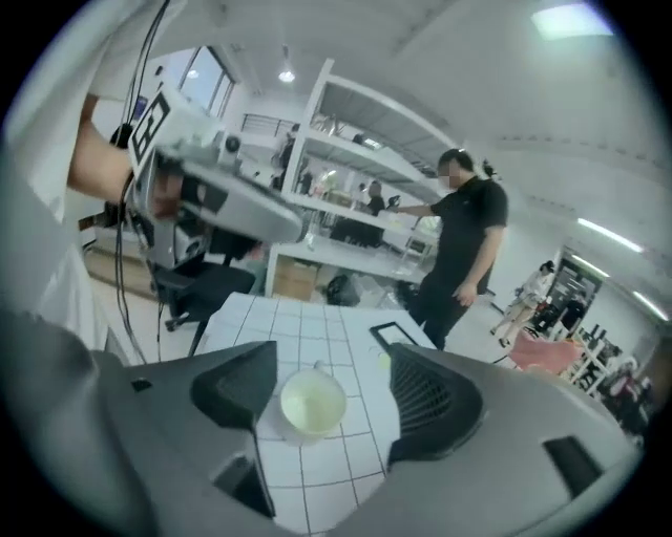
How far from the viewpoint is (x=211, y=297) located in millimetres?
710

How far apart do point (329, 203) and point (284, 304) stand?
814mm

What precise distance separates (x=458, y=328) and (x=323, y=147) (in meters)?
2.951

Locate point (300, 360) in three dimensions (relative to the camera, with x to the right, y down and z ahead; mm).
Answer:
(-70, 196, 298)

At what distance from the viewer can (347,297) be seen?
1.456m

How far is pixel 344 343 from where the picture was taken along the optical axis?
373 mm

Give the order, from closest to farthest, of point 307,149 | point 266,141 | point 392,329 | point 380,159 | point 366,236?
1. point 392,329
2. point 380,159
3. point 307,149
4. point 366,236
5. point 266,141

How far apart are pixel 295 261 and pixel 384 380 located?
1095mm

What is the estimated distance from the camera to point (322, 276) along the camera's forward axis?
147.6 centimetres

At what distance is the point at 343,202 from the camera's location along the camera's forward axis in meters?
1.072

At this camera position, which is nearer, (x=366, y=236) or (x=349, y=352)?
(x=349, y=352)

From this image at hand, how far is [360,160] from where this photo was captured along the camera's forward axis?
1.140 meters

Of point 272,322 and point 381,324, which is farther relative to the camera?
point 381,324

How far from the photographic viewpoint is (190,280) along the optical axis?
559 mm

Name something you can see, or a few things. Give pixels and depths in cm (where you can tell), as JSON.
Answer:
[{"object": "cup", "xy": [310, 405]}, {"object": "tabletop", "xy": [314, 315], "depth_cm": 43.7}]

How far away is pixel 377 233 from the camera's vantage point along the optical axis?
7.692ft

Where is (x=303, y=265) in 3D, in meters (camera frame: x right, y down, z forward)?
(-0.247, -0.006, 1.260)

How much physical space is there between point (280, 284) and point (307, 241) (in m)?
0.445
